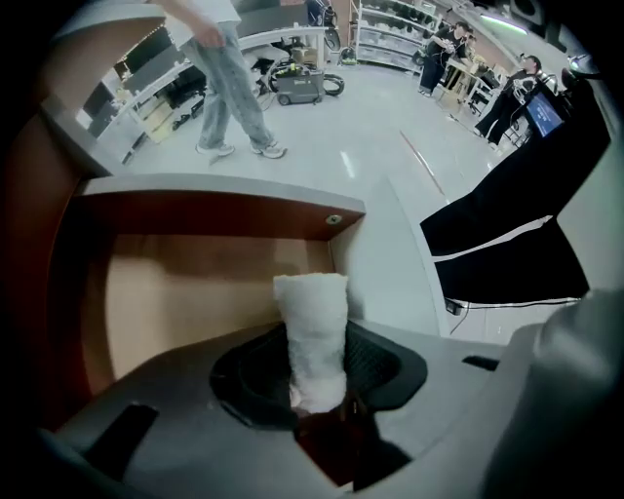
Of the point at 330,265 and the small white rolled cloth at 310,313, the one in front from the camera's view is the small white rolled cloth at 310,313.
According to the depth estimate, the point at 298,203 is 86 mm from the camera.
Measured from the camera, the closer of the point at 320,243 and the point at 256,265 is the point at 256,265.
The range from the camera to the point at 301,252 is 128 mm.
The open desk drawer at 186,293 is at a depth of 84 mm.
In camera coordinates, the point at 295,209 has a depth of 91 mm.
